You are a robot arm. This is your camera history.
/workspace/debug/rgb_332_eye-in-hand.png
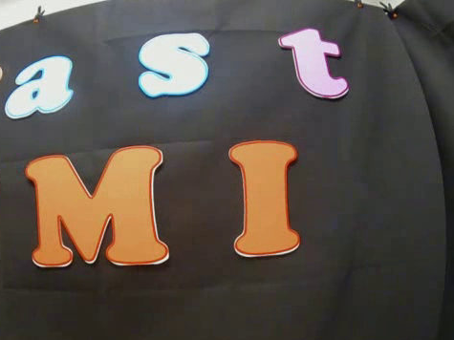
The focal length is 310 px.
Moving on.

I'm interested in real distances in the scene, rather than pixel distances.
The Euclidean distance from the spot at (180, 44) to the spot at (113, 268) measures seventy-three centimetres.
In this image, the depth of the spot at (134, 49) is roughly eighty-three centimetres.
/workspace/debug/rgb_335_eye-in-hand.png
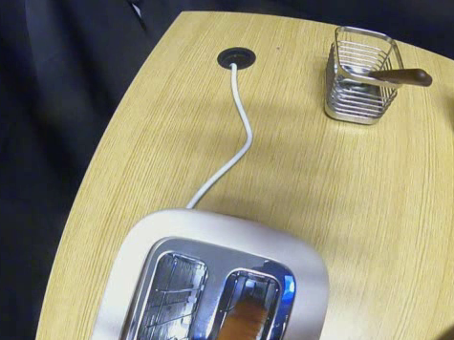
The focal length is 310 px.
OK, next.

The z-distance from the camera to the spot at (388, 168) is thirty-five centimetres.
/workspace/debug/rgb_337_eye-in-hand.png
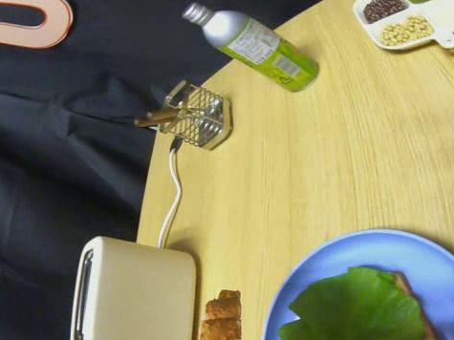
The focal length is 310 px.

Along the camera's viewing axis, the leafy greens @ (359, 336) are nineteen centimetres out.
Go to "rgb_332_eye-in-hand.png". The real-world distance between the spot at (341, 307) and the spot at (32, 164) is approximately ninety-four centimetres.
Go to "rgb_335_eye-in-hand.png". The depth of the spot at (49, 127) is seventy-one centimetres.
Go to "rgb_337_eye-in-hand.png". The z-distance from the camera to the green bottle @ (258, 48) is thirty-five centimetres.
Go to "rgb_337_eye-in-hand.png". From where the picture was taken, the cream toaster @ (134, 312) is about thirty-four centimetres away.
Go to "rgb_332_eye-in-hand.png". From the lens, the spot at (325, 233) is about seventy-five centimetres away.
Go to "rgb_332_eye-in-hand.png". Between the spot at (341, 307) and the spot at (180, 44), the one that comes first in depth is the spot at (341, 307).
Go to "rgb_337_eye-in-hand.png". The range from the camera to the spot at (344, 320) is twenty-one centimetres.
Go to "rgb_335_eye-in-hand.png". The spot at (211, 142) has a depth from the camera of thirty-nine centimetres.
